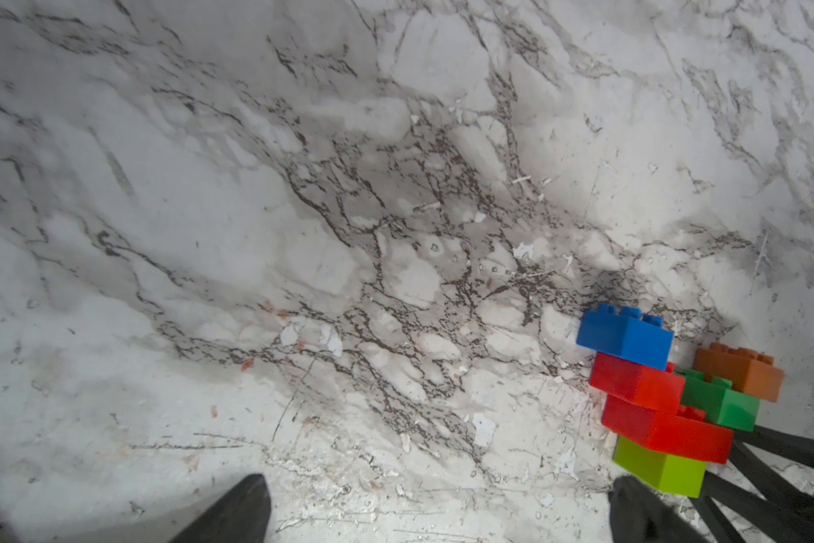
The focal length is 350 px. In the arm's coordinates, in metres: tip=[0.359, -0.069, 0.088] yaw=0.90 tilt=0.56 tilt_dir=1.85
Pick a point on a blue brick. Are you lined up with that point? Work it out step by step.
Blue brick: at (631, 336)
Where the gripper would land: (382, 401)
Gap right in the image ≈ 0.113 m
Gap up in the image ≈ 0.028 m
Image right, in the arm's axes = (cos(yaw), sin(yaw)) = (cos(0.90), sin(0.90)) = (0.622, 0.783)
Image up, in the arm's axes = (-sin(yaw), cos(yaw)) = (-0.783, 0.622)
Move = gap right × image right + gap up × image up = 0.113 × (0.622, 0.783) + 0.028 × (-0.783, 0.622) = (0.048, 0.106) m
New position = tip + move = (0.359, -0.069) + (0.048, 0.106) = (0.407, 0.037) m
Length of the move = √(0.048² + 0.106²) = 0.116 m
Lined up (within 0.02 m)? 0.116 ≥ 0.02, so no
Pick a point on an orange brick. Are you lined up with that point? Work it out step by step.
Orange brick: at (742, 366)
Where the gripper would land: (382, 401)
Gap right in the image ≈ 0.199 m
Gap up in the image ≈ 0.008 m
Image right, in the arm's axes = (cos(yaw), sin(yaw)) = (cos(0.90), sin(0.90)) = (0.622, 0.783)
Image up, in the arm's axes = (-sin(yaw), cos(yaw)) = (-0.783, 0.622)
Move = gap right × image right + gap up × image up = 0.199 × (0.622, 0.783) + 0.008 × (-0.783, 0.622) = (0.118, 0.161) m
New position = tip + move = (0.359, -0.069) + (0.118, 0.161) = (0.477, 0.092) m
Length of the move = √(0.118² + 0.161²) = 0.200 m
Lined up (within 0.02 m)? 0.200 ≥ 0.02, so no
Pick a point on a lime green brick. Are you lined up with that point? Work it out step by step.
Lime green brick: at (669, 472)
Where the gripper would land: (382, 401)
Gap right in the image ≈ 0.142 m
Gap up in the image ≈ -0.039 m
Image right, in the arm's axes = (cos(yaw), sin(yaw)) = (cos(0.90), sin(0.90)) = (0.622, 0.783)
Image up, in the arm's axes = (-sin(yaw), cos(yaw)) = (-0.783, 0.622)
Move = gap right × image right + gap up × image up = 0.142 × (0.622, 0.783) + (-0.039) × (-0.783, 0.622) = (0.119, 0.087) m
New position = tip + move = (0.359, -0.069) + (0.119, 0.087) = (0.478, 0.018) m
Length of the move = √(0.119² + 0.087²) = 0.147 m
Lined up (within 0.02 m)? 0.147 ≥ 0.02, so no
